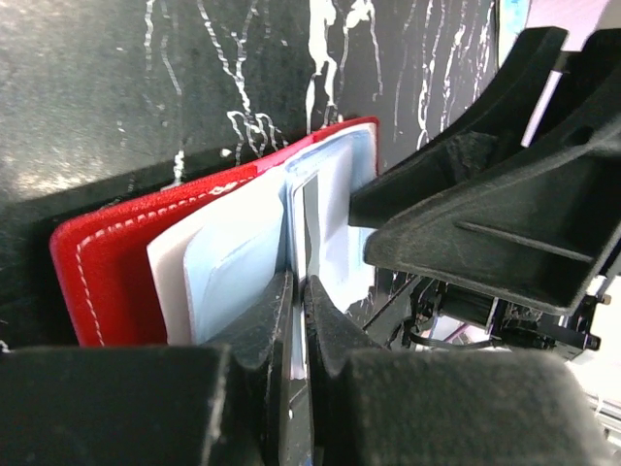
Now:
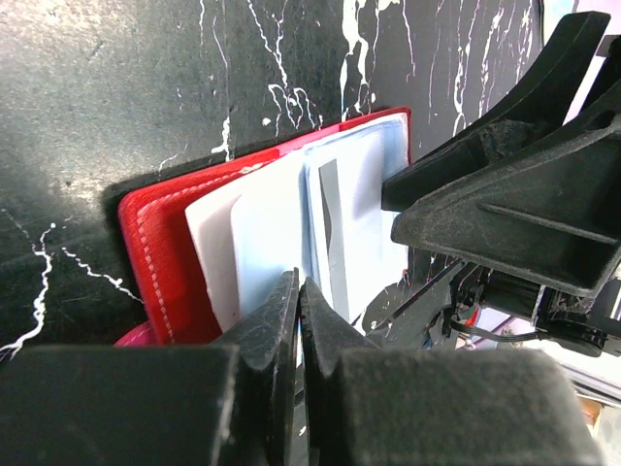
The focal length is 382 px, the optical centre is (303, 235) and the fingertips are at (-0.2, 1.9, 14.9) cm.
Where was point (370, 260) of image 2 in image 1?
[338, 279]
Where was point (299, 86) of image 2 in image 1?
[262, 112]
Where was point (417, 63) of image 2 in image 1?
[384, 81]
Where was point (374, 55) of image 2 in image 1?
[341, 75]
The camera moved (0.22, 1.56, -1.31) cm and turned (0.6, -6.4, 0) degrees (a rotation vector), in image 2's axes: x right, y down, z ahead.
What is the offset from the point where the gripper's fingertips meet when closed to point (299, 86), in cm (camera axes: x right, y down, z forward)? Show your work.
Match in image 1: (262, 112)
Lens distortion: small
With the camera's turn undone = (262, 112) rotated by (-0.6, 6.4, 0) degrees = (305, 117)
Shift in y = 117 − 86 = 31 px
Pixels from centre = 117 − 235 = -118 px
Depth = (focal length × move down − pixels from centre × move ahead) ÷ shift = (382 × 1.56 − (-118) × (-1.31)) ÷ 31 = (595.92 − 154.58) ÷ 31 = 441.34 ÷ 31 = 14.2 cm
Right of the camera = (x − centre x) × depth ÷ focal length = (299 − 303) × 14.2 ÷ 382 = -0.1 cm
Down from the camera = (y − centre y) × depth ÷ focal length = (86 − 235) × 14.2 ÷ 382 = -5.5 cm
From the fingertips = (right, down, depth) − fingertips = (-0.1, -5.5, 14.2) − (-0.2, 1.9, 14.9) = (0.1, -7.4, -0.7) cm
Between the fingers? no
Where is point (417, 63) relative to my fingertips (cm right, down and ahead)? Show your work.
Match in image 1: (384, 81)
Lens distortion: small
With the camera's turn undone = (384, 81) rotated by (-0.6, 6.4, 0) degrees = (429, 81)
Shift in y = 81 − 63 = 18 px
Pixels from centre = 81 − 235 = -154 px
Depth = (focal length × move down − pixels from centre × move ahead) ÷ shift = (382 × 1.56 − (-154) × (-1.31)) ÷ 18 = (595.92 − 201.74) ÷ 18 = 394.18 ÷ 18 = 21.9 cm
Right of the camera ≈ 6.6 cm
Down from the camera ≈ -10.0 cm
From the fingertips = (right, down, depth) − fingertips = (6.6, -10.0, 21.9) − (-0.2, 1.9, 14.9) = (6.8, -11.9, 7.0) cm
Between the fingers? no
